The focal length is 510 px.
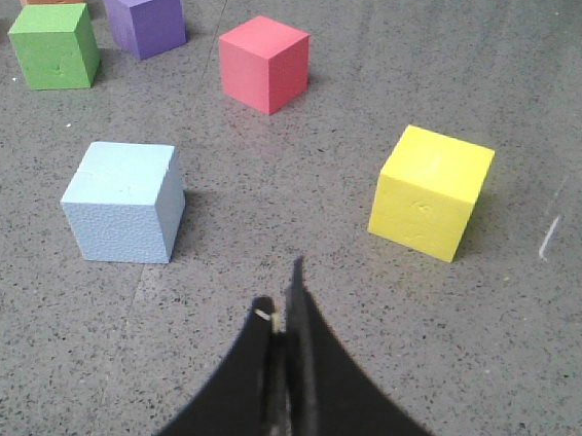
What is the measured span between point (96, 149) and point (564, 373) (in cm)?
32.7

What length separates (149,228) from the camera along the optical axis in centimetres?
32.8

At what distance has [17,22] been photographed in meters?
0.464

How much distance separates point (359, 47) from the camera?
570 mm

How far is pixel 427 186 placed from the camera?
0.327 meters

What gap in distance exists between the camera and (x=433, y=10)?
0.638 m

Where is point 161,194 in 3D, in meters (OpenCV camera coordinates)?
(-0.084, -0.015, 0.328)

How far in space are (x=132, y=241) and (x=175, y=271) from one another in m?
0.036

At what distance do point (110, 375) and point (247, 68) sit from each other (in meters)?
0.286

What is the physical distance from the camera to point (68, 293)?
335mm

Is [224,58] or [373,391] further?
[224,58]

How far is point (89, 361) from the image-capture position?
30.3cm

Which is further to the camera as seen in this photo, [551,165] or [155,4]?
[155,4]

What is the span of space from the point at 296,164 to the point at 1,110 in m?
0.288

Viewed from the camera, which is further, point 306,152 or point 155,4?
point 155,4

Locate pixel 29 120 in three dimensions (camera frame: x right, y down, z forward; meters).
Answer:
(-0.243, -0.090, 0.462)

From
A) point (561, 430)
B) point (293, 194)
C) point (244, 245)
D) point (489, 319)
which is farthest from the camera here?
point (293, 194)

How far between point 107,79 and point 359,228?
1.026ft

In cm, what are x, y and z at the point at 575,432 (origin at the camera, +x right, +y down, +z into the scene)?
(15.2, 11.5, 28.4)

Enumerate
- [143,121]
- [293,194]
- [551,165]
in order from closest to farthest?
[293,194] → [551,165] → [143,121]

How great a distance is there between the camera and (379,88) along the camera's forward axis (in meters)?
0.512

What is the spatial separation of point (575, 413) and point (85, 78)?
18.86 inches

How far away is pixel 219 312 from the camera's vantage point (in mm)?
329
